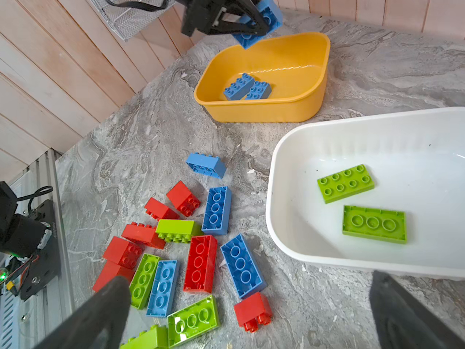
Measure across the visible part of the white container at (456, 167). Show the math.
Real size: about 17.1 cm
Opposite edges: (418, 276), (432, 109)
Size in pixels = sqrt((432 - 418)^2 + (276 - 109)^2) = 168 px
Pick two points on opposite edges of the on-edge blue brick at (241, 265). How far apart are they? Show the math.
Real size: about 3.2 cm
Opposite edges: (230, 272), (253, 260)
Size in pixels = sqrt((253 - 230)^2 + (272 - 260)^2) = 26 px
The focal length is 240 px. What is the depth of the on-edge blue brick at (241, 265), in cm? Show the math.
Depth = focal length * real size / size in pixels = 240 * 3.2 / 26 = 29.5 cm
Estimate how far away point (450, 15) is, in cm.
41.5
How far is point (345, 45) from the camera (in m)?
0.489
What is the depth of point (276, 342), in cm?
26.1
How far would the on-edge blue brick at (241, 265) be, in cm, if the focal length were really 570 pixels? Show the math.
Depth = focal length * real size / size in pixels = 570 * 3.2 / 26 = 70.2 cm
